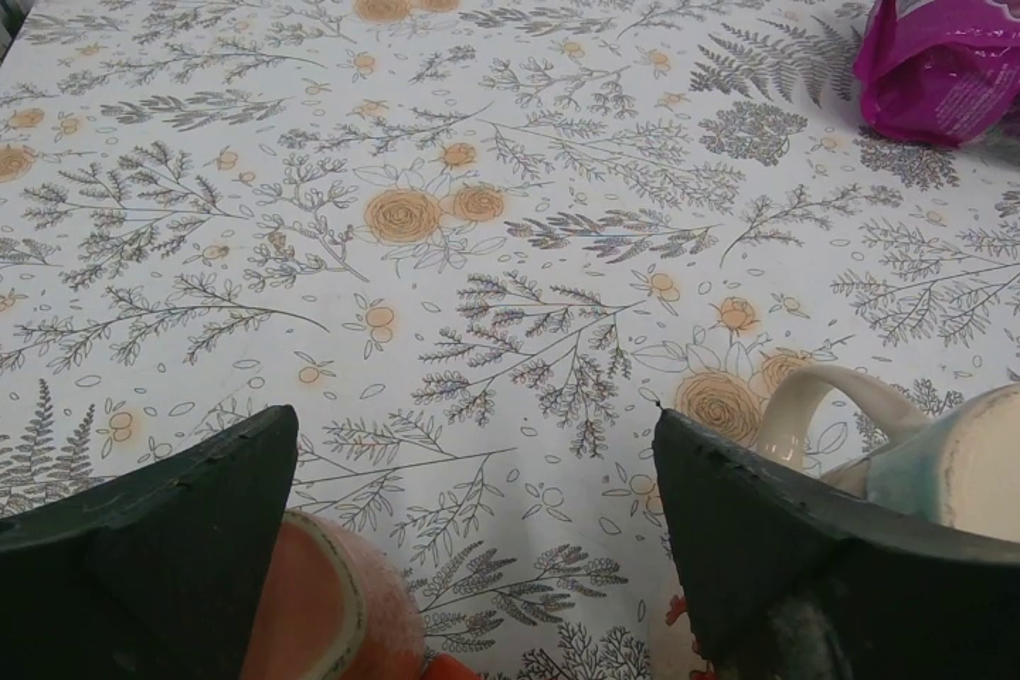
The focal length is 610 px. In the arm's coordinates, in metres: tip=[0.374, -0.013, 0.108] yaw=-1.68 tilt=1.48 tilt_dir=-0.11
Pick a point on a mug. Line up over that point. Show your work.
Mug: at (995, 475)
Going straight down, the gripper lands at: (464, 542)
Gap right in the picture ~ 0.090 m
Gap up in the picture ~ -0.028 m, after correcting for the viewing angle (in raw pixels, the point is above the landing spot)
Picture right, in the arm's axes = (cos(yaw), sin(yaw)) = (cos(-1.68), sin(-1.68)) = (-0.109, -0.994)
Picture up, in the arm's axes = (-sin(yaw), cos(yaw)) = (0.994, -0.109)
Move = gap right * picture right + gap up * picture up = 0.090 * (-0.109, -0.994) + (-0.028) * (0.994, -0.109) = (-0.038, -0.086) m
Target = tip + move = (0.374, -0.013) + (-0.038, -0.086) = (0.336, -0.099) m
Length of the move = sqrt((-0.038)**2 + (-0.086)**2) = 0.094 m
Lined up before moving (within 0.02 m)? 0.094 >= 0.02, so no
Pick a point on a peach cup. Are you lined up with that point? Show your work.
Peach cup: at (336, 602)
Going straight down, the gripper lands at: (464, 542)
Gap right in the picture ~ -0.029 m
Gap up in the picture ~ -0.039 m
Picture right, in the arm's axes = (cos(yaw), sin(yaw)) = (cos(-1.68), sin(-1.68)) = (-0.109, -0.994)
Picture up, in the arm's axes = (-sin(yaw), cos(yaw)) = (0.994, -0.109)
Move = gap right * picture right + gap up * picture up = -0.029 * (-0.109, -0.994) + (-0.039) * (0.994, -0.109) = (-0.036, 0.033) m
Target = tip + move = (0.374, -0.013) + (-0.036, 0.033) = (0.338, 0.020) m
Length of the move = sqrt((-0.036)**2 + 0.033**2) = 0.049 m
Lined up (within 0.02 m)? 0.049 >= 0.02, so no
